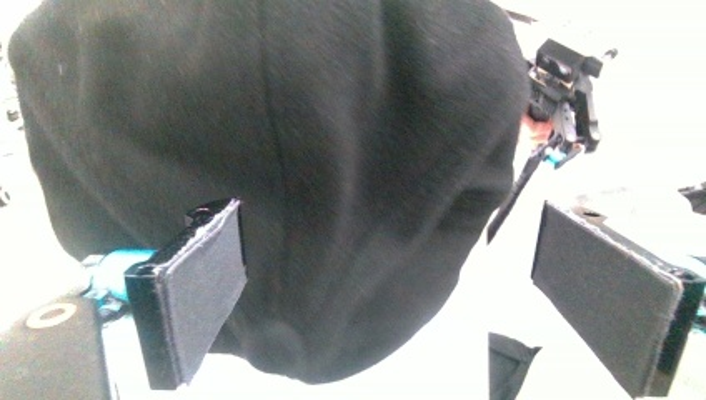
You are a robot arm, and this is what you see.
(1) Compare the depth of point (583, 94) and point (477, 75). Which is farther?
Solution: point (583, 94)
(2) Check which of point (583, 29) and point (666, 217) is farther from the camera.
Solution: point (666, 217)
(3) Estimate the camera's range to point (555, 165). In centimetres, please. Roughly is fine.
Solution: 33 centimetres
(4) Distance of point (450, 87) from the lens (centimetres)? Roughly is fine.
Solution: 13 centimetres
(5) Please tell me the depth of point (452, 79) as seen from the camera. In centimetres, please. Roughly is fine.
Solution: 13 centimetres
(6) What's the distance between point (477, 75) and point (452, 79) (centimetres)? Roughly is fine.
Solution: 1 centimetre
